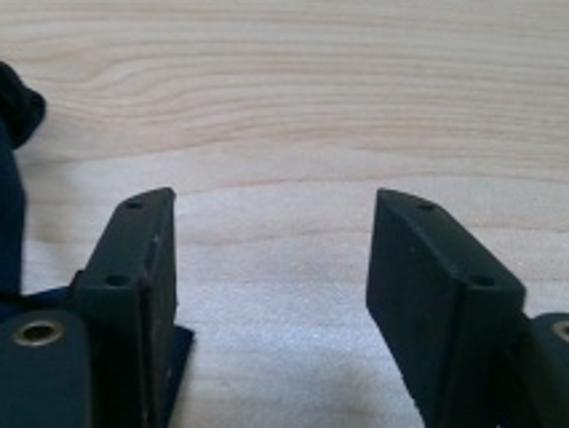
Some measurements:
Question: From the camera's point of view, is the spot at 281,351 or the spot at 420,367 farther away?
Answer: spot at 281,351

Question: Estimate the camera's range to the spot at 391,362. Answer in cm. Leave out the unit.
Answer: 13.0

Question: What's the camera's distance to the spot at 239,124? Answer in cm. Leave out the unit.
Answer: 16.5

Question: Depth of the spot at 20,250 from the viewer? Answer in cm. Leave out the unit.
Answer: 12.3

Question: Distance from camera to the spot at 487,295: does it exceed 3 centimetres? (Y/N)
Answer: Y

Question: How far back from the lens is the spot at 132,234? Answer in cm. Leave out the unit.
Answer: 8.6

